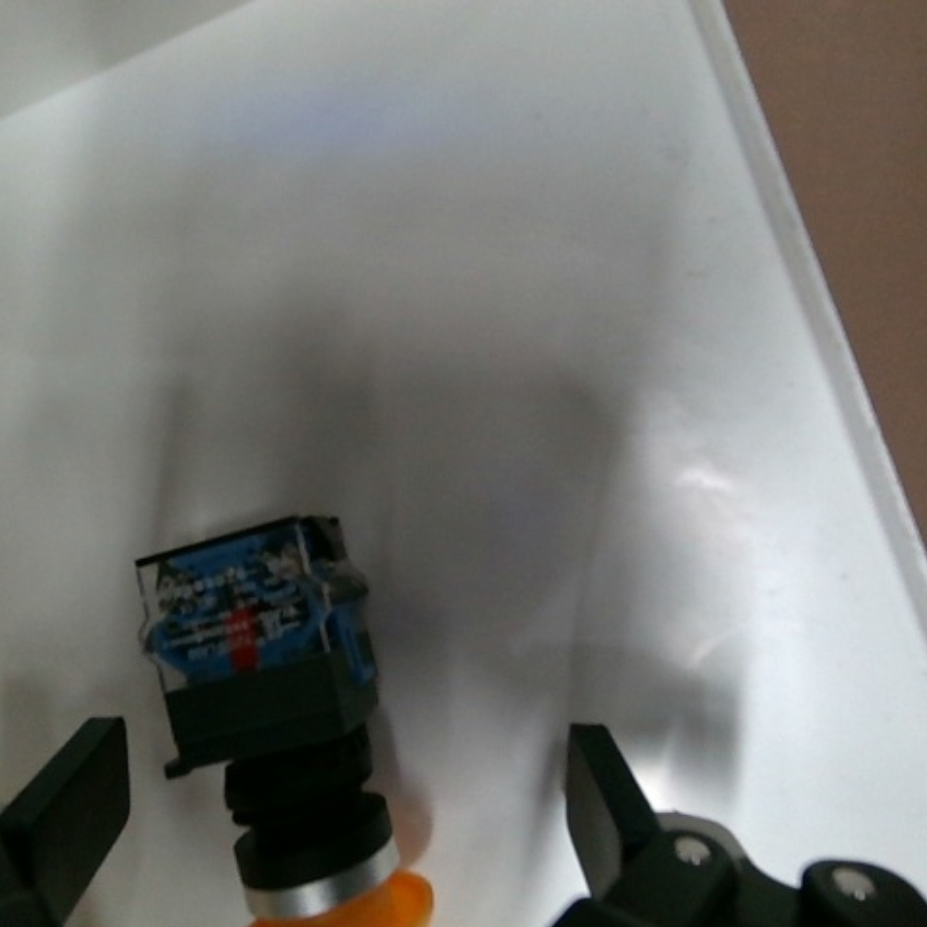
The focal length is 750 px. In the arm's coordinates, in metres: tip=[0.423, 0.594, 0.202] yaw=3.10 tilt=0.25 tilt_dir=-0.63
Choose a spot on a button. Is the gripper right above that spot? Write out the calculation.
Button: pixel (268, 720)
Spot straight below the gripper: (355, 741)
Offset right in the image ≈ -0.006 m
Offset up in the image ≈ 0.016 m
Image right, in the arm's axes = (cos(yaw), sin(yaw)) = (cos(3.10), sin(3.10)) = (-0.999, 0.042)
Image up, in the arm's axes = (-sin(yaw), cos(yaw)) = (-0.042, -0.999)
Move = offset right × image right + offset up × image up = -0.006 × (-0.999, 0.042) + 0.016 × (-0.042, -0.999) = (0.005, -0.016) m
Target = tip + move = (0.423, 0.594) + (0.005, -0.016) = (0.428, 0.578) m
Length of the move = √(0.005² + (-0.016)²) = 0.017 m
Lined up (within 0.02 m)? 0.017 < 0.02, so yes
